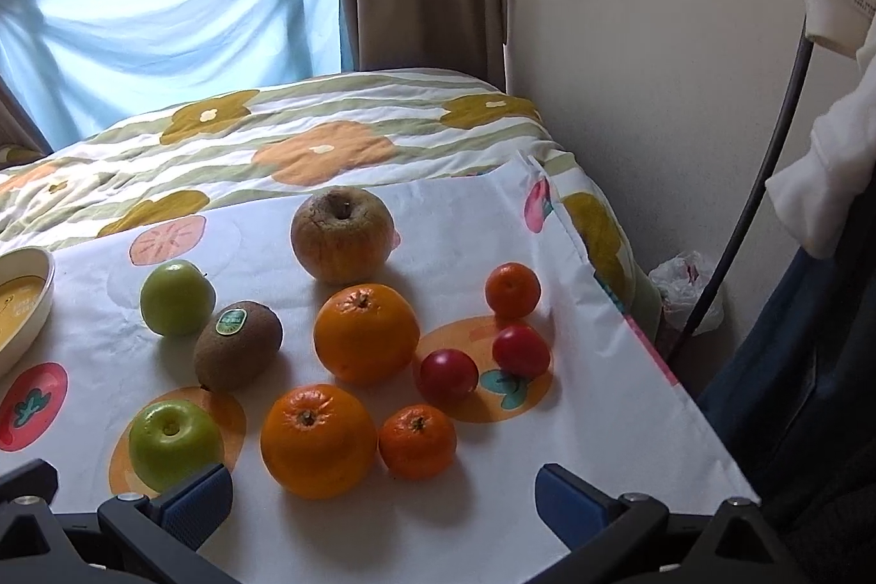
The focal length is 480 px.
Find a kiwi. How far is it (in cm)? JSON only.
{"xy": [238, 344], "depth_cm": 27.5}
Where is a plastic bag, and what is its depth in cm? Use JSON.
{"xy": [685, 288], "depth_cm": 69.8}
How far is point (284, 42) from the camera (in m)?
1.37
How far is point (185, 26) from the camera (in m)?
1.24
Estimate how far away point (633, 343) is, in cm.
22.4
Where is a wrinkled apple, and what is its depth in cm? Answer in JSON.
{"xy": [343, 234], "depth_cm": 30.7}
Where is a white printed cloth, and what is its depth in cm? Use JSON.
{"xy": [438, 231], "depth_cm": 38.8}
